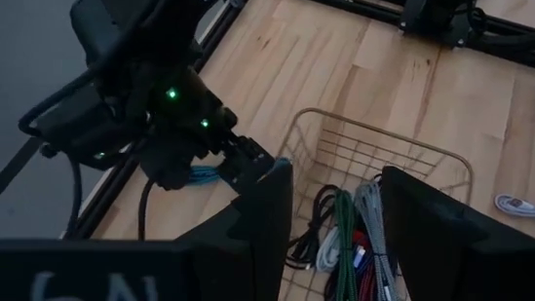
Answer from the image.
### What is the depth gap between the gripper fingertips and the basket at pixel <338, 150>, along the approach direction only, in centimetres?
36.7 cm

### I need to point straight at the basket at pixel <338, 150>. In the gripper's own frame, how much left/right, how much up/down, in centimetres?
right by 2.8 cm; down by 14.9 cm

